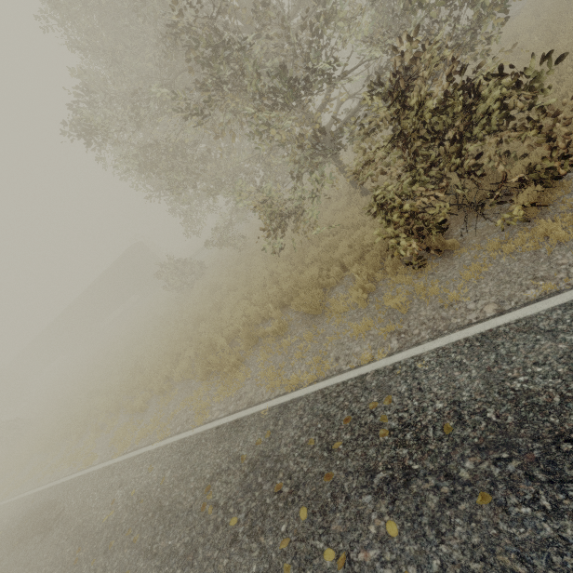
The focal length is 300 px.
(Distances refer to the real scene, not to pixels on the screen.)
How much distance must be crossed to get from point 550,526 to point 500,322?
2.31 m

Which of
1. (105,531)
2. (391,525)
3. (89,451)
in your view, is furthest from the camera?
(89,451)

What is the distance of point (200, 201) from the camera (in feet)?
56.4

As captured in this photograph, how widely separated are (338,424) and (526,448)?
2.27 m

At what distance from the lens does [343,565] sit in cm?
305

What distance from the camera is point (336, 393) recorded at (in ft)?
16.3

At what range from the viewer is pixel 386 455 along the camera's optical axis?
3.63m

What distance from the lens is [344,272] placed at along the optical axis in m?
8.57

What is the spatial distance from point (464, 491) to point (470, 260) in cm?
390

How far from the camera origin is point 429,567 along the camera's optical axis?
2.64 m

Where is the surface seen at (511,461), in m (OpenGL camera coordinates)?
(2.12, -1.65, -2.82)

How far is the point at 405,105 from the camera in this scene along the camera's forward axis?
15.5 feet

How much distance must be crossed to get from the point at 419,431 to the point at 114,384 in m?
15.8

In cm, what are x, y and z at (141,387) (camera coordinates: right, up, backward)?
(-557, -387, -1142)

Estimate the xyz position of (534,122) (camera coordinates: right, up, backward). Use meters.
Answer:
(3.68, 2.44, -4.44)

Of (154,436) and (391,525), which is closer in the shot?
(391,525)

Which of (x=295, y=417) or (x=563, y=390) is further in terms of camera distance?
(x=295, y=417)

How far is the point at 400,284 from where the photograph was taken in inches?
247

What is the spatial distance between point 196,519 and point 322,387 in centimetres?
294

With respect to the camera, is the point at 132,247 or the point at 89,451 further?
the point at 132,247

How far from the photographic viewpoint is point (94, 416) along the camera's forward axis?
1367 cm

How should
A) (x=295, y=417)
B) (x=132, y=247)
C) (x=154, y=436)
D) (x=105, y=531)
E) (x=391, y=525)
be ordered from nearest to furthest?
(x=391, y=525)
(x=295, y=417)
(x=105, y=531)
(x=154, y=436)
(x=132, y=247)
